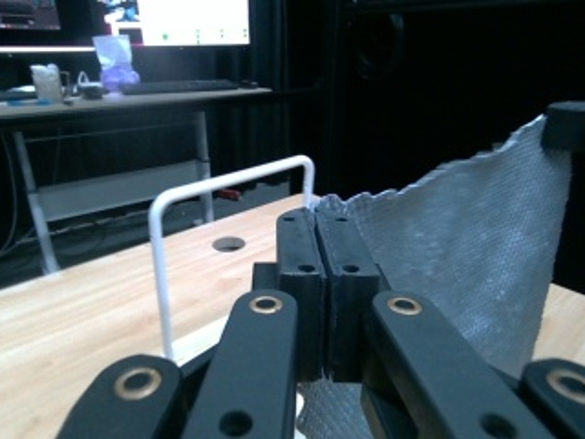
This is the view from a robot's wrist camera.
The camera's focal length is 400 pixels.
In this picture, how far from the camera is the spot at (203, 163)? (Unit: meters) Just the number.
1.89

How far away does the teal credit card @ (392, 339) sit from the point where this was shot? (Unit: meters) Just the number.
no teal credit card visible

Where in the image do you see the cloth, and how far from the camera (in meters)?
(468, 266), 0.21 metres

